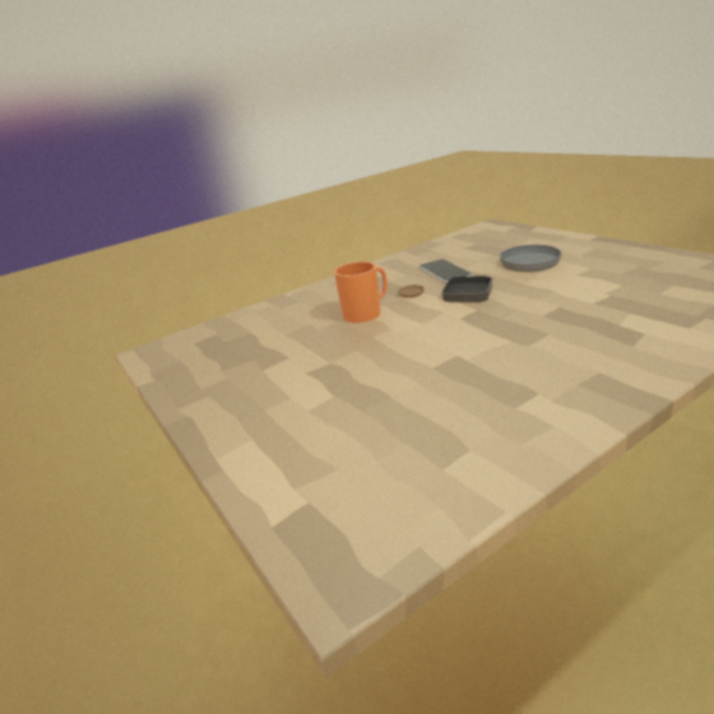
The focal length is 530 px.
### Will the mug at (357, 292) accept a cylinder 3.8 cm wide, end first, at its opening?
Yep

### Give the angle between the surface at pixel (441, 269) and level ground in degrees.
1 degree

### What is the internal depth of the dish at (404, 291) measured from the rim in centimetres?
0.8 cm

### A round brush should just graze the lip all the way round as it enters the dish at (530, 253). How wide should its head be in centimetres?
13.6 cm

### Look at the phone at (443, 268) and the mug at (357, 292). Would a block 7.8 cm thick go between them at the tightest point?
Yep

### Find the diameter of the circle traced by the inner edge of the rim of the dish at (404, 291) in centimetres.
5.5 cm

